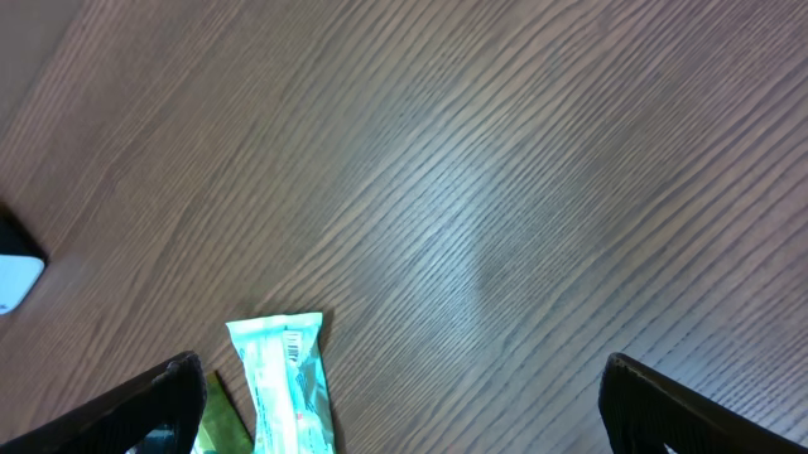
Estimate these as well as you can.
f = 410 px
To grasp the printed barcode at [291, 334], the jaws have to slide left.
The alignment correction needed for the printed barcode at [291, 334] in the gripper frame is 9.0 centimeters left and 14.7 centimeters down.
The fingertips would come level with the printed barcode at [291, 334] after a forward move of 19.2 centimeters.
